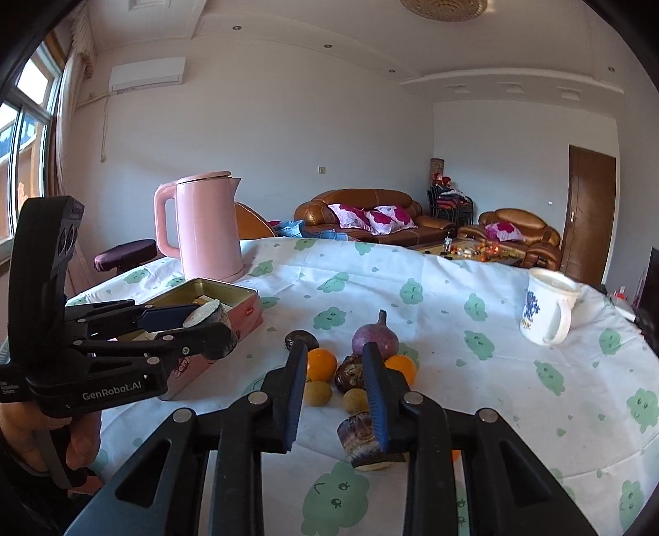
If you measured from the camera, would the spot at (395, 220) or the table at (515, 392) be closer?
The table at (515, 392)

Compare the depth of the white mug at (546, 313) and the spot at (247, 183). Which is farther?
The spot at (247, 183)

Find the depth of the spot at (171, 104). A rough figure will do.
About 5 ft

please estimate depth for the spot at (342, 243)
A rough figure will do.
About 2 ft

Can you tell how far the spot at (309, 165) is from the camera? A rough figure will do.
About 9 ft

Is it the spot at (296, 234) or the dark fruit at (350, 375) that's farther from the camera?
The spot at (296, 234)

